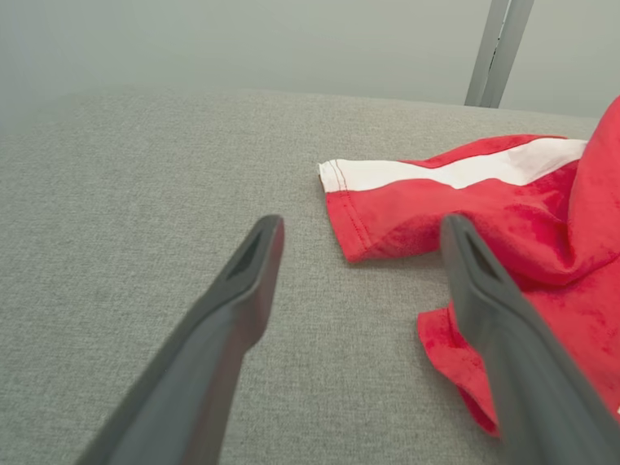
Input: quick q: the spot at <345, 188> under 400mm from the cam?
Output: yep
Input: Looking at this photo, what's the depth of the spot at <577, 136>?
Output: approximately 39.6cm
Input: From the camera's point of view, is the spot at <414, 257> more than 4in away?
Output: yep
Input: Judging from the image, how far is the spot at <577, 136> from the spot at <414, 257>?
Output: approximately 29.4cm
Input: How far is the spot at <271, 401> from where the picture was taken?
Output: approximately 18.7cm
